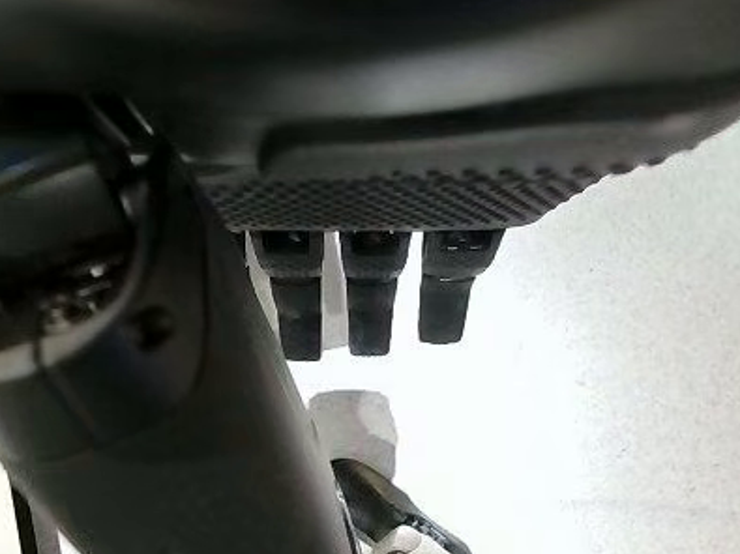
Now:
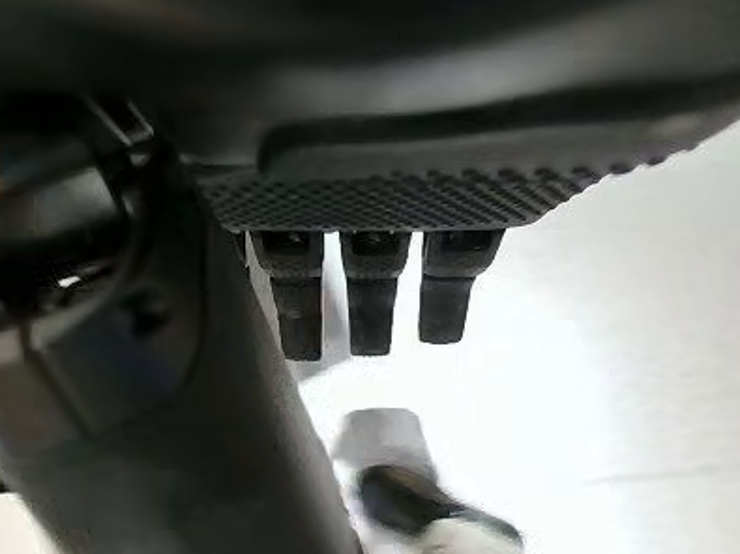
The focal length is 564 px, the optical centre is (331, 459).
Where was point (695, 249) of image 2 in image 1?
[693, 326]
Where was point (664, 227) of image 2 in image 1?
[669, 297]
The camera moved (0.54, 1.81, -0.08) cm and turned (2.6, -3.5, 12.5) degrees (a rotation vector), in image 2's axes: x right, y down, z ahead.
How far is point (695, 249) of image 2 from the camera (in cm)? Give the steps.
In image 1: (693, 326)
Lens distortion: small
With the camera's turn undone = (693, 326) rotated by (-2.6, 3.5, -12.5) degrees = (702, 267)
Shift in y = 267 - 249 = 18 px
Pixels from centre = 267 - 459 = -192 px
Depth = (focal length * move down - pixels from centre * move ahead) / shift = (564 * 1.81 - (-192) * (-0.08)) / 18 = (1020.84 - 15.36) / 18 = 1005.48 / 18 = 55.9 cm
